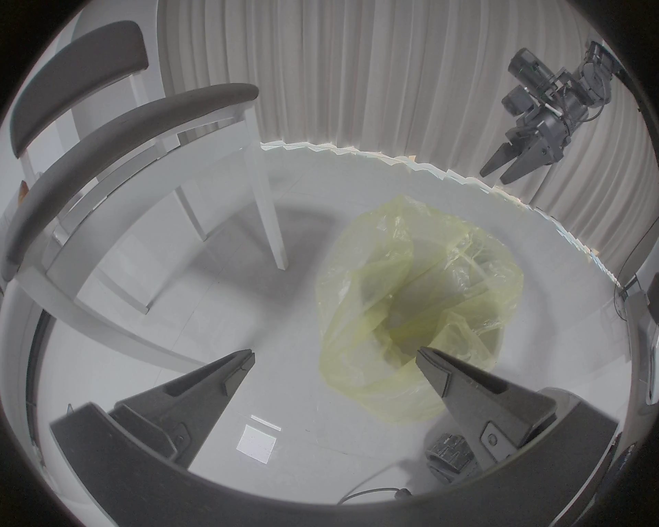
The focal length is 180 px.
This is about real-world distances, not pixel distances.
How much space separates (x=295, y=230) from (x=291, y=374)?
0.462 metres

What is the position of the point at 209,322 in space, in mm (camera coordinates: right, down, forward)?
(-325, 158, 410)

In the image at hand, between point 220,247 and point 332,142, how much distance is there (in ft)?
3.630

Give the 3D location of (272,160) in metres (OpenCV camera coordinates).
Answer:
(-0.396, -0.707, 1.076)

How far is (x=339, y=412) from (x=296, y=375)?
122 millimetres

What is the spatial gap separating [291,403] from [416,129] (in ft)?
4.939

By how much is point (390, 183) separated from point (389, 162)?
341 mm

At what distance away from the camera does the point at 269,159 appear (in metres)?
1.090

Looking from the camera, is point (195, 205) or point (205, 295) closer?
point (205, 295)

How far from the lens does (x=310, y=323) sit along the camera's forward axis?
0.428m

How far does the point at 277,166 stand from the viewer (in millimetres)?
992

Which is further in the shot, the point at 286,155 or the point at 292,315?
the point at 286,155

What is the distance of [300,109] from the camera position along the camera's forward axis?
3.359 ft

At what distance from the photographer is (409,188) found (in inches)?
34.09

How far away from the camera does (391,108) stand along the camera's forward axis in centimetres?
87.6

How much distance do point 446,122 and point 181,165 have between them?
139.4 centimetres

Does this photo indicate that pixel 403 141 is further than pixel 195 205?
Yes

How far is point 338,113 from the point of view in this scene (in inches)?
38.02

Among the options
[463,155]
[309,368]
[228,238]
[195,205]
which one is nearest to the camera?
[309,368]

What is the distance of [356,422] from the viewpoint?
11.37 inches

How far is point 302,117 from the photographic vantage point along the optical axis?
3.544 feet

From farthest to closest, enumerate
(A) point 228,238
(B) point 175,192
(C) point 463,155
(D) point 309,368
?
(C) point 463,155 > (A) point 228,238 > (B) point 175,192 > (D) point 309,368

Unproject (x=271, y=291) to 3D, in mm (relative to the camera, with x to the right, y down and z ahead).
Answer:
(-164, 78, 477)
